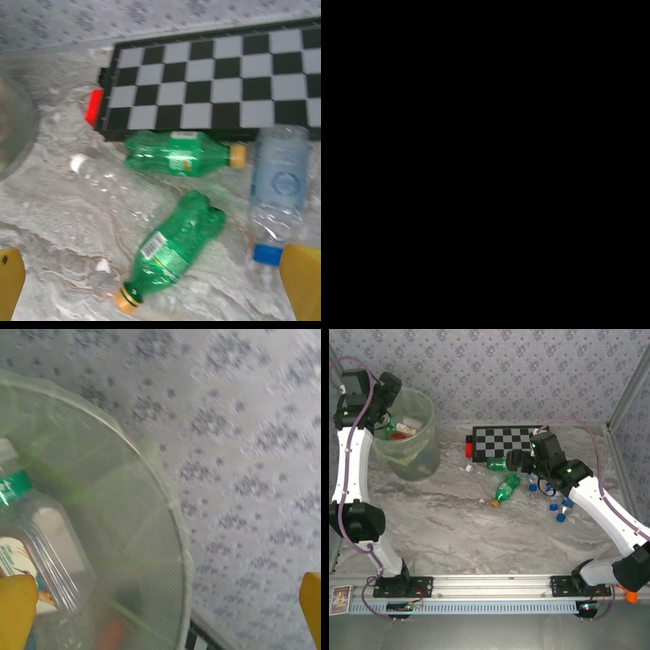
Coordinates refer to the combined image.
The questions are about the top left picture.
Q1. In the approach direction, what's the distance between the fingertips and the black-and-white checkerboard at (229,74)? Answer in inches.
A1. roughly 12.7 in

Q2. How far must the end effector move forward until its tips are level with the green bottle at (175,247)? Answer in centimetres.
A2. roughly 14.9 cm

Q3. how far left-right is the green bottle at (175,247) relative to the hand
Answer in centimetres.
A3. 2.8 cm right

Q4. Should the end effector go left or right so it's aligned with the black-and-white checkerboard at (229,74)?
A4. right

